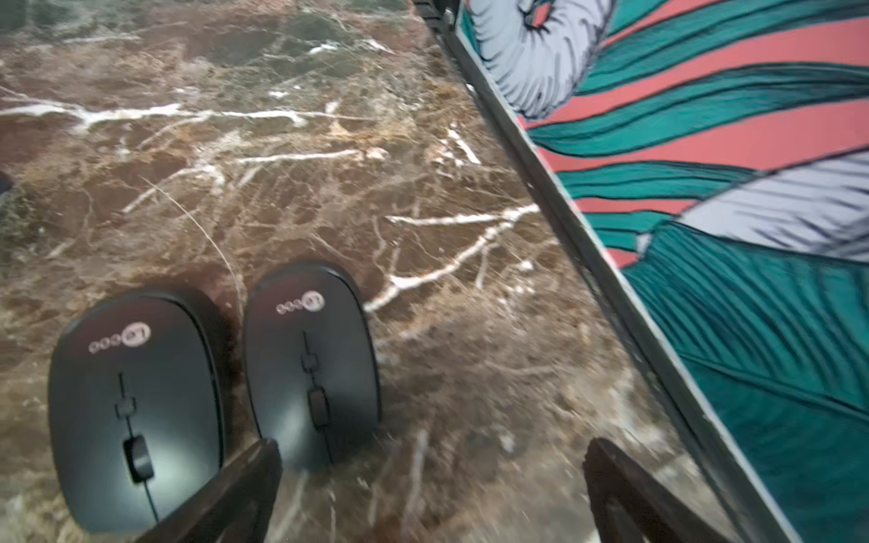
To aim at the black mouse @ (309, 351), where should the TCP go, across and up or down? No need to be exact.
It needs 55 mm left and 1 mm up.
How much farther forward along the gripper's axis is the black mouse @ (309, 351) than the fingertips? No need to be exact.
Approximately 44 mm.
